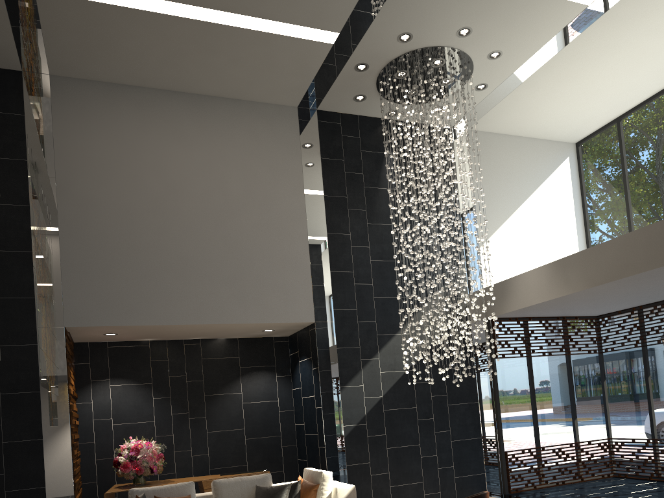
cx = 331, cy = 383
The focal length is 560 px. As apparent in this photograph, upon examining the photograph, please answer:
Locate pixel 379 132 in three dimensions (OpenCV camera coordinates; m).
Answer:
(0.73, -3.83, 8.54)

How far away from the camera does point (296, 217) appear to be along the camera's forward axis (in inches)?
312

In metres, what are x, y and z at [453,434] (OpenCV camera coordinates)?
(1.87, 0.79, 8.60)

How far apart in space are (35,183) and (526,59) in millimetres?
6444

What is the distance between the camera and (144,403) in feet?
27.0

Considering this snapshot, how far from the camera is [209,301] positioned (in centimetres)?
738

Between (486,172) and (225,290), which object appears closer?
(225,290)

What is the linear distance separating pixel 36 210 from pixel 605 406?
30.1 feet

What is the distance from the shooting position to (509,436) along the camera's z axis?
8.97m

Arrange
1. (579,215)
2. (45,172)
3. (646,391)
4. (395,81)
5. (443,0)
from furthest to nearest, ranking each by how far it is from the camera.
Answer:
(579,215), (646,391), (395,81), (45,172), (443,0)

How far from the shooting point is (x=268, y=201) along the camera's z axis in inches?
307

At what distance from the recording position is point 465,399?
8727 mm

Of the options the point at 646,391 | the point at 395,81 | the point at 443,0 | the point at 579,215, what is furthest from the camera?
the point at 579,215

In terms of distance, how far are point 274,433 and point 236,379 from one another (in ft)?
3.46

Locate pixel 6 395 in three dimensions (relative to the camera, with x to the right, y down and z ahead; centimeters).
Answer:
(-375, 14, 644)

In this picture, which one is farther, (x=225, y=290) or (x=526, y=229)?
(x=526, y=229)

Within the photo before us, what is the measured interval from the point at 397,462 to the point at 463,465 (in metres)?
1.15

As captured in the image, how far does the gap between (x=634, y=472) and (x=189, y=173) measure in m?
8.27

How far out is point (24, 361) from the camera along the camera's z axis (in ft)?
21.4

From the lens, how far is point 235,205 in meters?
7.61

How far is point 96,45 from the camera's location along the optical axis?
644cm

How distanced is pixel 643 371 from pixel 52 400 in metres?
8.69

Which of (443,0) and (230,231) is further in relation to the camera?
(230,231)
